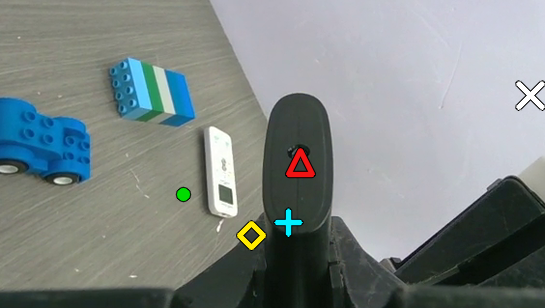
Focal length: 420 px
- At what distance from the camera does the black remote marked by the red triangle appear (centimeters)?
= 8.7
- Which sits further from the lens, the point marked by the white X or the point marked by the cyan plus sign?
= point marked by the white X
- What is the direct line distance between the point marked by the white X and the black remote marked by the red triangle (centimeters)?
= 74.4
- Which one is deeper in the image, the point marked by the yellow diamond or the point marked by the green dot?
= point marked by the green dot
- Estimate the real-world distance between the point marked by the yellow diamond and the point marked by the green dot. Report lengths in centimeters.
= 44.5
